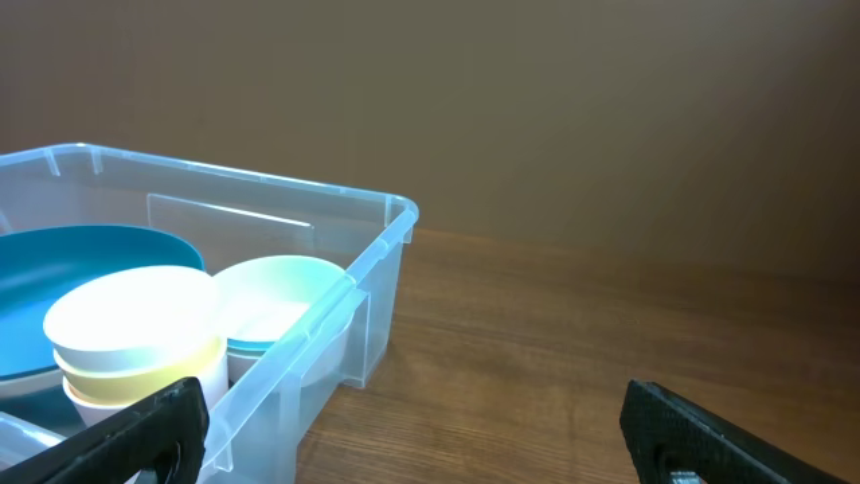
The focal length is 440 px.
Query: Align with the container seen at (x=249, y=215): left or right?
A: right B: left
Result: B
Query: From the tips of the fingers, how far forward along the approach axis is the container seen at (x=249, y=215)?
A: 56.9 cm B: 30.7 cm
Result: B
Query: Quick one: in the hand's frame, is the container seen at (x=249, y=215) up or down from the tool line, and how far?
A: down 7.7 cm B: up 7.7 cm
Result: A
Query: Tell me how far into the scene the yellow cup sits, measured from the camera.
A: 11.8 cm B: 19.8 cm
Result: B
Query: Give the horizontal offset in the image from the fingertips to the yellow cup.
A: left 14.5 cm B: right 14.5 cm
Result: A
